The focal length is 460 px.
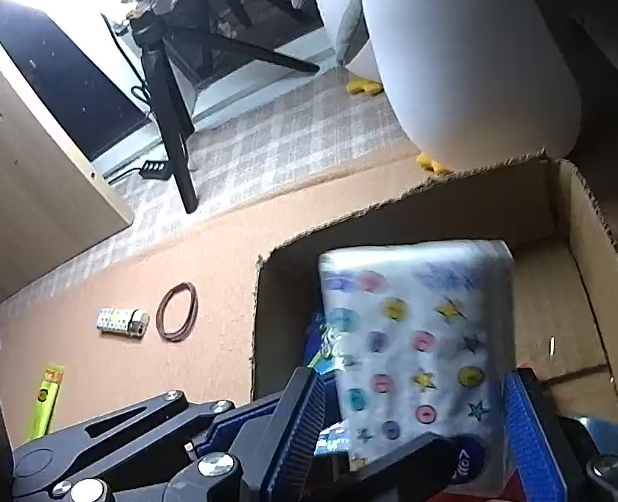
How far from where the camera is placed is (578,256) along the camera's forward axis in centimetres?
20.1

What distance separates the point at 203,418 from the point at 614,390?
7.13 inches

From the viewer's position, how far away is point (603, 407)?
17.2cm

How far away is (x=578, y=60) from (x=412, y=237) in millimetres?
131

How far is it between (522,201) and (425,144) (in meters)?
0.072

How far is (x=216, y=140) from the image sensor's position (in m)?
0.504

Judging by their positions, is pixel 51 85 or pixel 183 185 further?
pixel 51 85

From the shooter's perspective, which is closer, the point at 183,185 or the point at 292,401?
the point at 292,401

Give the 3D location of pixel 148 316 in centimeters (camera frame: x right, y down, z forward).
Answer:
(-15.2, 5.9, 40.5)

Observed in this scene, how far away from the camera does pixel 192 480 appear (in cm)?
7.9

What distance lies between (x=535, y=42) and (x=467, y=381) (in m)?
0.156

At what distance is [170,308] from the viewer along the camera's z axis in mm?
391

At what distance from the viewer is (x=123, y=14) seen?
332 millimetres

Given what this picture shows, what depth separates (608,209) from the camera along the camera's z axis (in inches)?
8.72

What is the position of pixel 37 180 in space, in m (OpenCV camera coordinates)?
(-0.340, -0.086, 0.485)

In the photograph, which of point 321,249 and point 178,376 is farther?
point 178,376

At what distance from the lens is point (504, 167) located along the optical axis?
0.197 meters
